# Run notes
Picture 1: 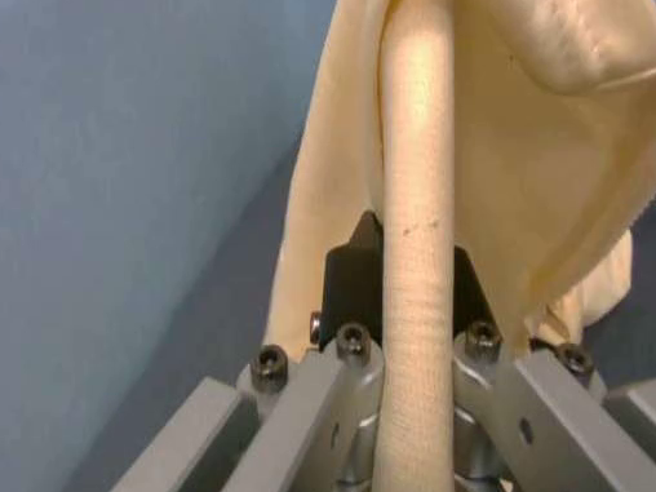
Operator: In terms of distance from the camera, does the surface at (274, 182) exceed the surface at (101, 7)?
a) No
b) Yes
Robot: b
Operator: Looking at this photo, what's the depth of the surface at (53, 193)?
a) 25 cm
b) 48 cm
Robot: b
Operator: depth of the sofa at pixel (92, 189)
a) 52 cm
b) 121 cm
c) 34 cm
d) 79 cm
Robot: a
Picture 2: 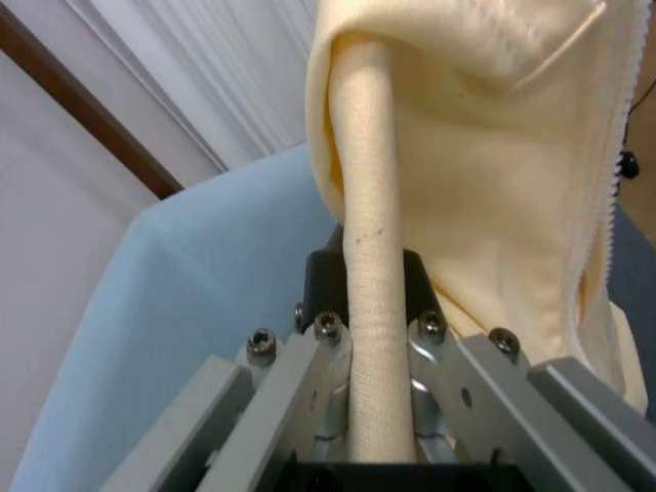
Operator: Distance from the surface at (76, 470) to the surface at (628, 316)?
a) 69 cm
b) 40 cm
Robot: a
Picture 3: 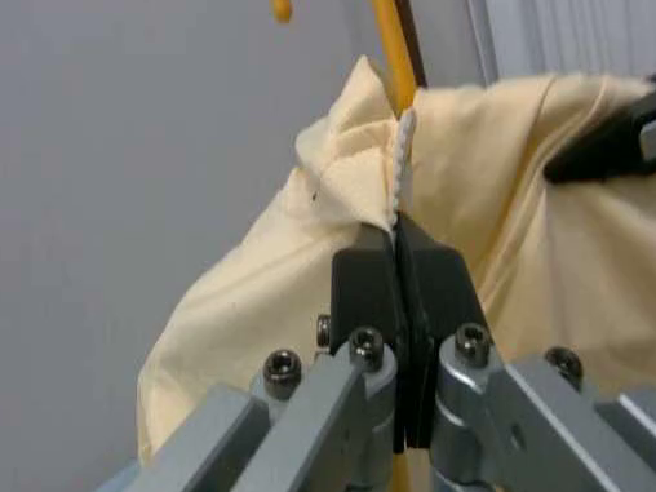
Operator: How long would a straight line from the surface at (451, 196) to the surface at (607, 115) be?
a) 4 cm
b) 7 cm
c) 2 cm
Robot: b
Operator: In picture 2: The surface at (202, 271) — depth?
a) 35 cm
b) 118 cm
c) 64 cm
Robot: c
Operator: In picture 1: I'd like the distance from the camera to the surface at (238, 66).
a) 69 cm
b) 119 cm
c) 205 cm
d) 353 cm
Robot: a
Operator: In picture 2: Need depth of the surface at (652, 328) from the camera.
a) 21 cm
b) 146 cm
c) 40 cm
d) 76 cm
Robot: c
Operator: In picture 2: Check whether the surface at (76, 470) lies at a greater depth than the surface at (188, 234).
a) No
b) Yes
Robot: a
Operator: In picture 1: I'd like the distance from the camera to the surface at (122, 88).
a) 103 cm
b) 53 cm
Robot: b
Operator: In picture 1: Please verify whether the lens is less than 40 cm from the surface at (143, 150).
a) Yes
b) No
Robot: b
